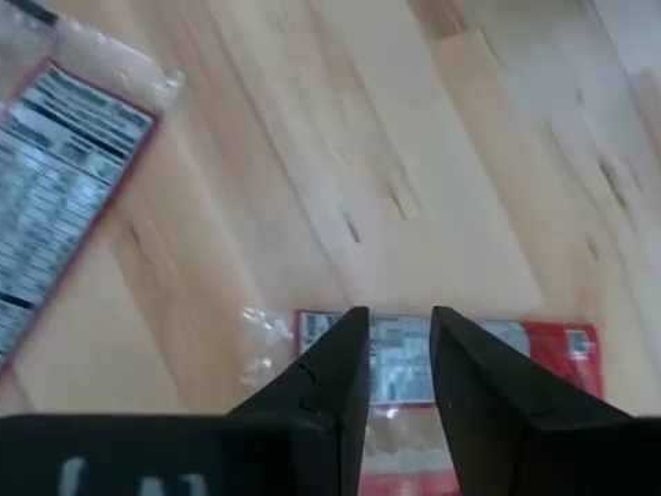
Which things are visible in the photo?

Two packages with printed labels and clear plastic parts, a wooden surface and the gripper's fingers are visible.

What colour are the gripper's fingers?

The gripper's fingers are black.

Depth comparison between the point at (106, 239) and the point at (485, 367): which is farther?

The point at (106, 239), by depth.

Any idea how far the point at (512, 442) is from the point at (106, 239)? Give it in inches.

roughly 6.2in

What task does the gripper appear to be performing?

Apparently picking up a package.

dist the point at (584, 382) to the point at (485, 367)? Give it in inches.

That's roughly 7.4in.

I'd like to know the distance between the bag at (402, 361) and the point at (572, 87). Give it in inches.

7.6in

